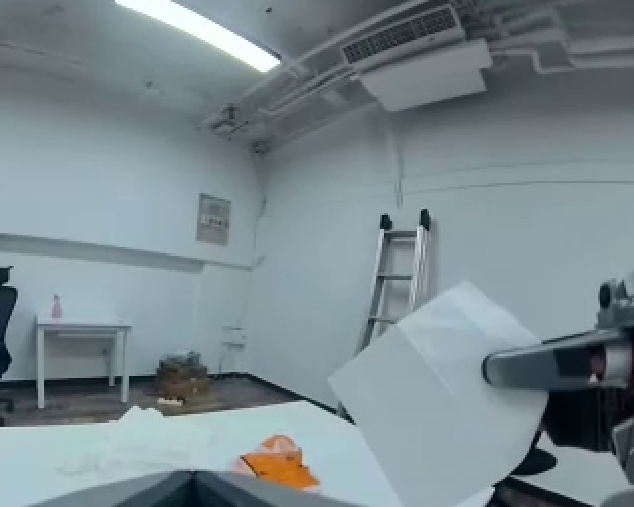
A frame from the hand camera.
Work out how far the point at [83, 73] is from the camera's viewpoint.
(a) 6 ft
(b) 14 ft
a

Work out how far the point at [250, 403] is from the camera's viewpoint.
(a) 8 ft
(b) 26 ft
(c) 15 ft
a

Work out how far the point at [29, 371] is from the camera's viewpoint.
(a) 11 ft
(b) 5 ft
(c) 23 ft
b

Work out how far the point at [57, 272] is from the camera's viewpoint.
(a) 2 ft
(b) 12 ft
(c) 3 ft
(d) 6 ft
d

